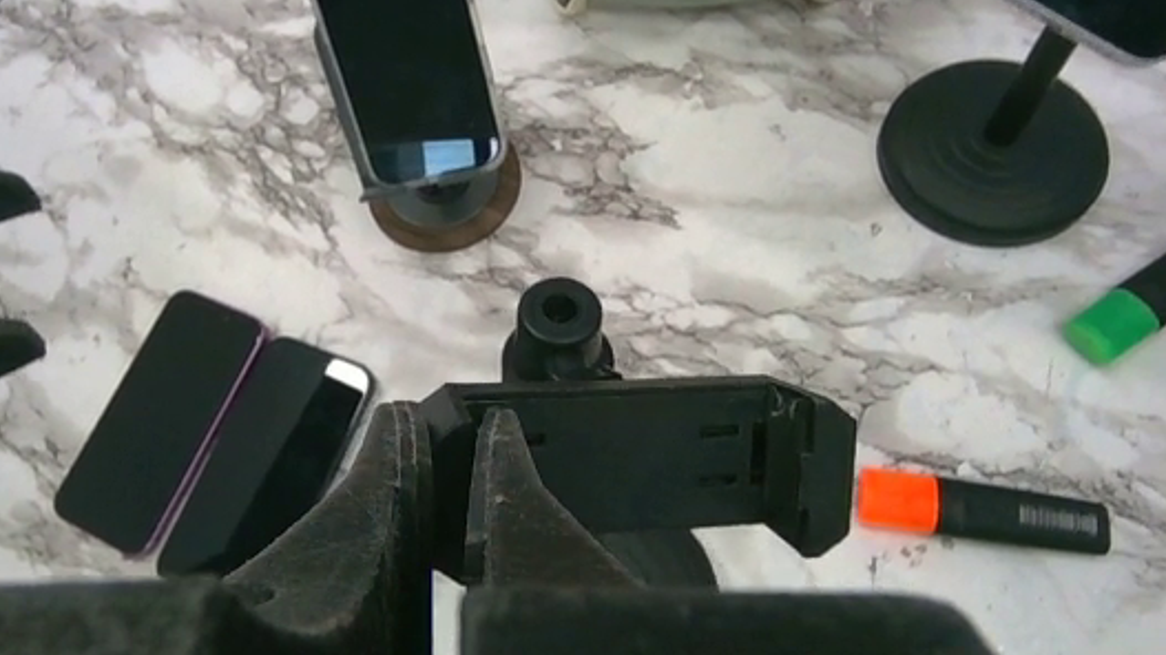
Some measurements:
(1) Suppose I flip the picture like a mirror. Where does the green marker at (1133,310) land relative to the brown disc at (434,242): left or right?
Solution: left
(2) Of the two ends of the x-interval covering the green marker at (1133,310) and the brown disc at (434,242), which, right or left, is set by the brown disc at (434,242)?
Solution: left
